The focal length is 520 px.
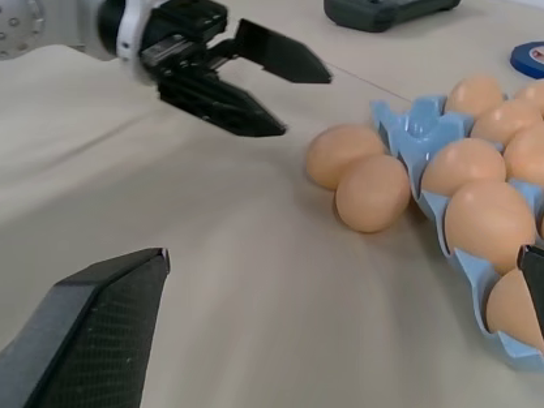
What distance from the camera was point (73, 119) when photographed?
1.417 ft

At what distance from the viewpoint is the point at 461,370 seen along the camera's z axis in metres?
0.212

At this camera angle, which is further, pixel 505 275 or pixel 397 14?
pixel 397 14

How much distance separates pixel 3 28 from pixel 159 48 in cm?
8.5

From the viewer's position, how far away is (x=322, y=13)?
0.698m

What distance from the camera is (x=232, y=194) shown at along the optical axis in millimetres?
331

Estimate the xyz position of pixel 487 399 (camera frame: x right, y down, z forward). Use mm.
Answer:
(87, 79, 199)

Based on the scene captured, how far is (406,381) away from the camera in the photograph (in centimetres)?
20.9

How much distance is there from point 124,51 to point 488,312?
9.67 inches

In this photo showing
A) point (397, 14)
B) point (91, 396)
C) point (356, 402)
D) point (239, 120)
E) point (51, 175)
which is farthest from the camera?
point (397, 14)

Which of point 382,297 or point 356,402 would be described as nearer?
point 356,402

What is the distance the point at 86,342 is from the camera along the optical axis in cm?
6.9

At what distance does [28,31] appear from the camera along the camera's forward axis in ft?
1.022

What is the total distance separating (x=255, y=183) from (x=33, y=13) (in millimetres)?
160

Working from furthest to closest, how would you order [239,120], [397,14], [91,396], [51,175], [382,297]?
[397,14] → [51,175] → [239,120] → [382,297] → [91,396]

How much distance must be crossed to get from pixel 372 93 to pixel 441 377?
1.007 feet

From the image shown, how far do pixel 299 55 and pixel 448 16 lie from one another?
1.433ft

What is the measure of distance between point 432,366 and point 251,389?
78mm

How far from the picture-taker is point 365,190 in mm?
286

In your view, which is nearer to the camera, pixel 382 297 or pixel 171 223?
pixel 382 297

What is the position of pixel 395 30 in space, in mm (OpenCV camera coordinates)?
(151, -213, 630)

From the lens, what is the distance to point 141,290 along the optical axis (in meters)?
0.091

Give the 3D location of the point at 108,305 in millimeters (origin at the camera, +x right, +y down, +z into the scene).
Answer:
(-24, 15, 77)
